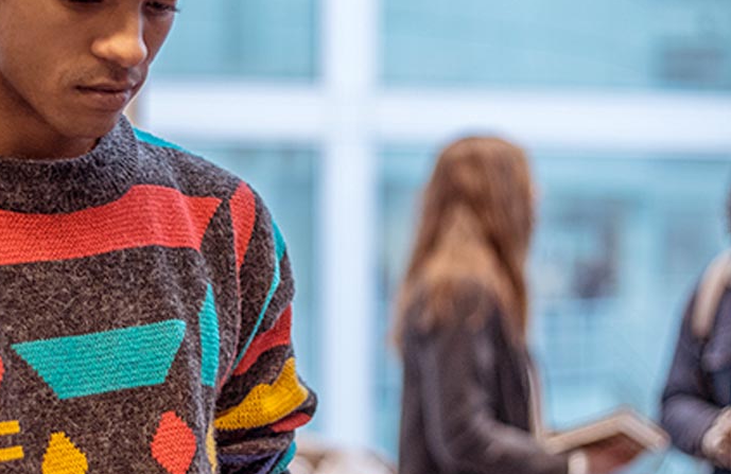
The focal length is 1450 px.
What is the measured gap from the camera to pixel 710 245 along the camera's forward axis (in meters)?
3.96

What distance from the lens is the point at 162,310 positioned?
1141 mm

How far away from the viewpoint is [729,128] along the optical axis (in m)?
4.03

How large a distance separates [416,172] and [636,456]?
1.14 metres

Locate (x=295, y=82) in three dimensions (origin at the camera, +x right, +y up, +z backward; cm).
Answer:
(-19, 42, -395)

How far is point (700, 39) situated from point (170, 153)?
3.02 meters

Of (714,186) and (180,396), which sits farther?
(714,186)

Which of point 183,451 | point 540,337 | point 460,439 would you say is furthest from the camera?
point 540,337

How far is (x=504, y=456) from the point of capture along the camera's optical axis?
2.75m

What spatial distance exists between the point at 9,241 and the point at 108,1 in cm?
20

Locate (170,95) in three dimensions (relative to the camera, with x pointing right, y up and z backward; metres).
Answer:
(-0.52, 0.38, -3.88)

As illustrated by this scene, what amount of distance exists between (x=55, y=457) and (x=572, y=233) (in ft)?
9.85

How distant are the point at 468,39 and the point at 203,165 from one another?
2.80 metres

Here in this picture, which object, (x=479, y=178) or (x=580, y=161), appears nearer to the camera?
(x=479, y=178)

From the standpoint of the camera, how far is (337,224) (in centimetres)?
395

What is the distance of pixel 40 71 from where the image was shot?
42.2 inches

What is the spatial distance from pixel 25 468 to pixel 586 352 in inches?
117

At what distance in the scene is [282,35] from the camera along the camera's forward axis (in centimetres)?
396

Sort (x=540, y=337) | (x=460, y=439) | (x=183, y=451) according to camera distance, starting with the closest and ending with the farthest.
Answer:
(x=183, y=451)
(x=460, y=439)
(x=540, y=337)

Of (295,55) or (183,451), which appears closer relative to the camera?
(183,451)

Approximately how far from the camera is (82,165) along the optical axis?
115 cm

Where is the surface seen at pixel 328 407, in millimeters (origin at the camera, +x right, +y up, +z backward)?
(-99, -455, -3862)

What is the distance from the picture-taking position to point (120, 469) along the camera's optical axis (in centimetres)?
109
